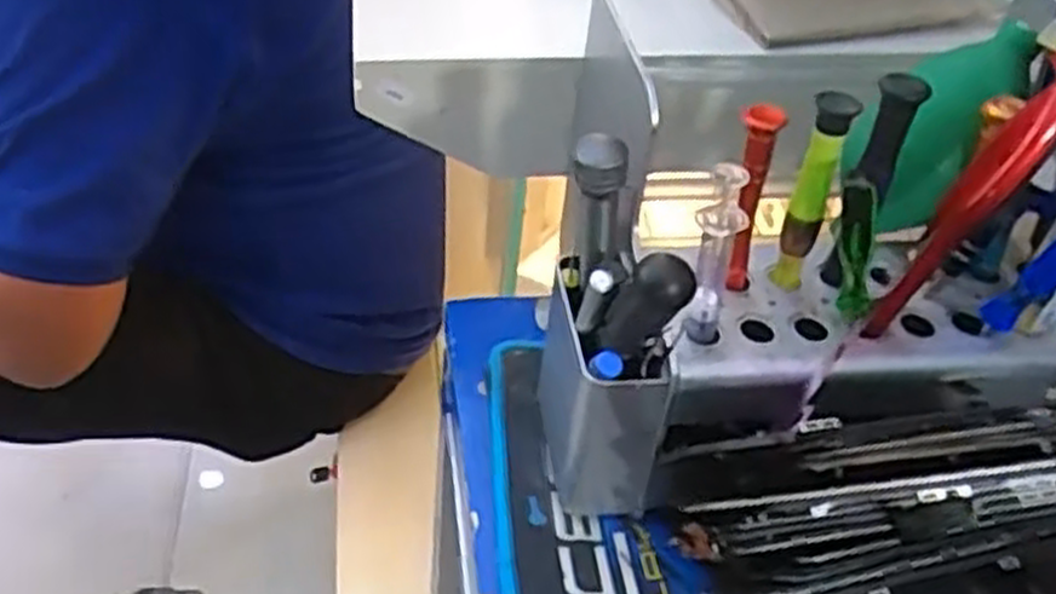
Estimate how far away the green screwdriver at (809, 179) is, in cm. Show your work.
Edges: (842, 93), (776, 286)
Physical size across the view ≈ 7.6 cm
Size in the image = √((842 − 776)² + (286 − 93)²) = 204 px
Focal length ≈ 960 px
Distance = focal length × physical size / size in the image = 960 × 7.6 / 204 = 35.8 cm
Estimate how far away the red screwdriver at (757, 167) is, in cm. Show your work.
Edges: (764, 103), (747, 289)
Physical size across the view ≈ 6.9 cm
Size in the image = √((764 − 747)² + (289 − 103)²) = 187 px
Distance = focal length × physical size / size in the image = 960 × 6.9 / 187 = 35.4 cm
